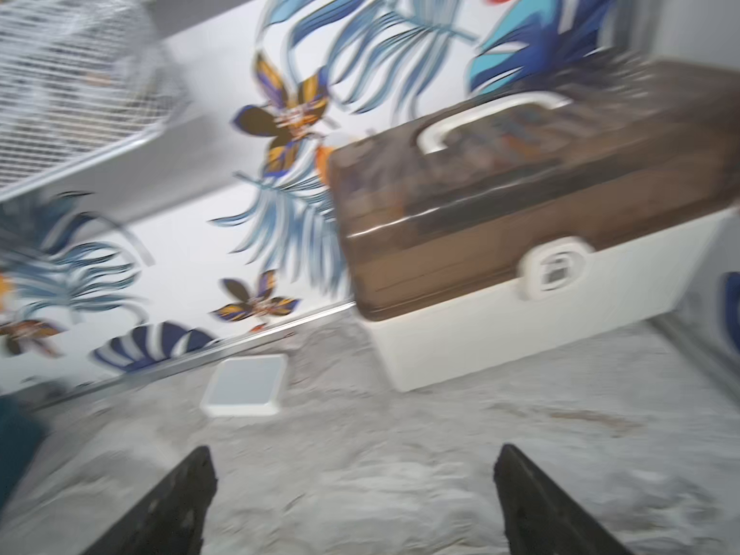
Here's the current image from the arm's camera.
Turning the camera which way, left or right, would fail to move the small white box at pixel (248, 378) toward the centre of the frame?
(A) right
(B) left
A
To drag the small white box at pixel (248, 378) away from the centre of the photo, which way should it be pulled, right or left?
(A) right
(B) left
B
